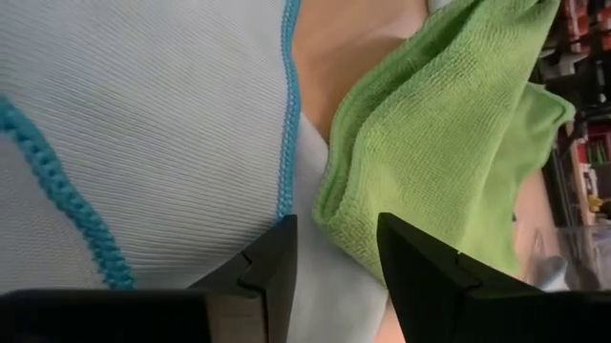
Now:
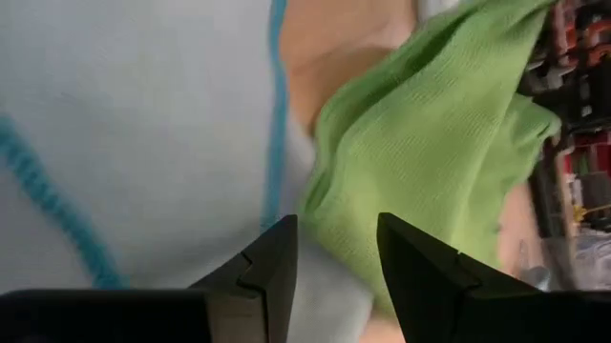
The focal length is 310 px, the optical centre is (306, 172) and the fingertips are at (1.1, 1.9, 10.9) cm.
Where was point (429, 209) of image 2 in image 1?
[447, 198]
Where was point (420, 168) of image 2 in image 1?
[438, 158]
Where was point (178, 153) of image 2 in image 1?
[190, 152]
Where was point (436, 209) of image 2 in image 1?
[455, 197]
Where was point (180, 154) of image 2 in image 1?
[193, 153]
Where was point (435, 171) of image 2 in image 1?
[452, 159]
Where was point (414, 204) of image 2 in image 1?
[432, 194]
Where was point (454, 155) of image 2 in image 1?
[474, 142]
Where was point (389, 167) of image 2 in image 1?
[405, 159]
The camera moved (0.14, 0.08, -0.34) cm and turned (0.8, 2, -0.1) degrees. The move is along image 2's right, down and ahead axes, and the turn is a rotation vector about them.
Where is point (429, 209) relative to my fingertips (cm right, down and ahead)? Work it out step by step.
Match in image 1: (447, 198)
Lens distortion: small
Corrected for the turn = (447, 198) rotated by (-0.8, -2, 0.1) degrees = (434, 202)
Shift in y = 202 − 209 = -7 px, too small to triangulate
Depth by eye ≈ 15.7 cm
Right of the camera = (x − centre x) × depth ÷ focal length = (429 − 306) × 15.7 ÷ 310 = 6.2 cm
Down from the camera = (y − centre y) × depth ÷ focal length = (209 − 172) × 15.7 ÷ 310 = 1.9 cm
Offset = (right, down, depth) − fingertips = (6.2, 1.9, 15.7) − (1.1, 1.9, 10.9) = (5.1, 0.0, 4.8) cm
Would the fingertips close on that exact spot? no
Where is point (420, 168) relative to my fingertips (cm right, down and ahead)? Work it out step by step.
Match in image 1: (438, 158)
Lens distortion: small
Corrected for the turn = (438, 158) rotated by (-0.8, -2, 0.1) degrees = (425, 163)
Shift in x = 425 − 420 = 5 px, too small to triangulate
Depth by eye ≈ 15.3 cm
Right of the camera = (x − centre x) × depth ÷ focal length = (420 − 306) × 15.3 ÷ 310 = 5.6 cm
Down from the camera = (y − centre y) × depth ÷ focal length = (168 − 172) × 15.3 ÷ 310 = -0.2 cm
Offset = (right, down, depth) − fingertips = (5.6, -0.2, 15.3) − (1.1, 1.9, 10.9) = (4.5, -2.1, 4.4) cm
Would the fingertips close on that exact spot? no
